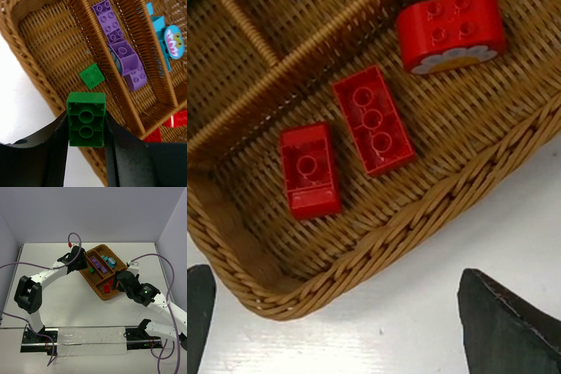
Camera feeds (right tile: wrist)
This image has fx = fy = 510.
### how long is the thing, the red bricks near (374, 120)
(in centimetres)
6.5 centimeters.

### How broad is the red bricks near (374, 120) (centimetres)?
3.3 centimeters.

